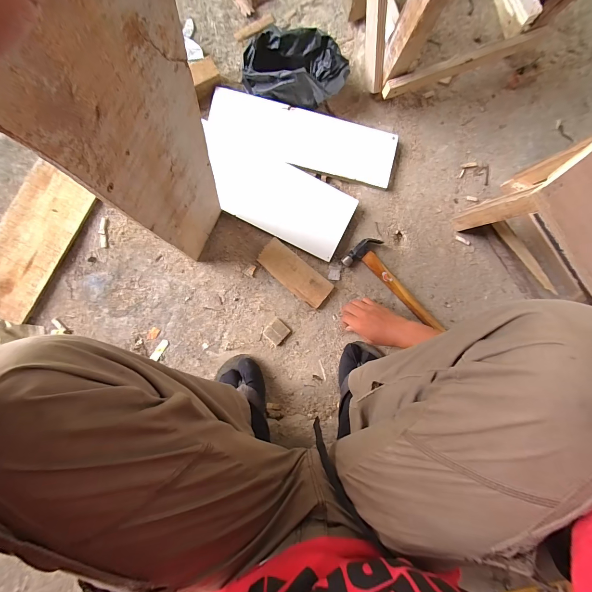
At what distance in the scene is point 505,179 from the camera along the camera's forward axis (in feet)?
2.131

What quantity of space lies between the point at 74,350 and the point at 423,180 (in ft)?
2.309

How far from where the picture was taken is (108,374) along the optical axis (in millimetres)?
225

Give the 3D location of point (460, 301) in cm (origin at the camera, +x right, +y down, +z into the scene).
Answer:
(38.7, 1.2, 65.4)

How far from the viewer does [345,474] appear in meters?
0.355

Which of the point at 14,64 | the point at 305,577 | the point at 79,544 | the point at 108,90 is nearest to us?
the point at 14,64

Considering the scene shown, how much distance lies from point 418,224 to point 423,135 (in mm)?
200

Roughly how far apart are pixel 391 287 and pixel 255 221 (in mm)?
334

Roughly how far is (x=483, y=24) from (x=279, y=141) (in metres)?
0.567

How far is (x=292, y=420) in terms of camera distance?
59.5 cm

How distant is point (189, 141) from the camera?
0.281 meters

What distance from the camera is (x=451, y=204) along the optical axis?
0.651 meters

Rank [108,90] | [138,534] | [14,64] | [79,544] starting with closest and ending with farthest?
1. [14,64]
2. [108,90]
3. [79,544]
4. [138,534]

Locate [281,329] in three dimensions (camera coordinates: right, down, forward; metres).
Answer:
(-0.031, 0.074, 0.604)

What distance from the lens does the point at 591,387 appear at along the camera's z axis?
171 millimetres

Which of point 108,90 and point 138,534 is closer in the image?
point 108,90

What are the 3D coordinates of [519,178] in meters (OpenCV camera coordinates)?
(0.501, -0.264, 0.624)

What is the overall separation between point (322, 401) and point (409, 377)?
34.9 cm

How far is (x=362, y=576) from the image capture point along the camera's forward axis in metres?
0.239

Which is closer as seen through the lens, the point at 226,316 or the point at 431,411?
the point at 431,411

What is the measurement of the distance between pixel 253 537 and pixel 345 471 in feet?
0.425

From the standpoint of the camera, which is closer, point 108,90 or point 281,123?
point 108,90

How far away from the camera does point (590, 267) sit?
1.480 ft
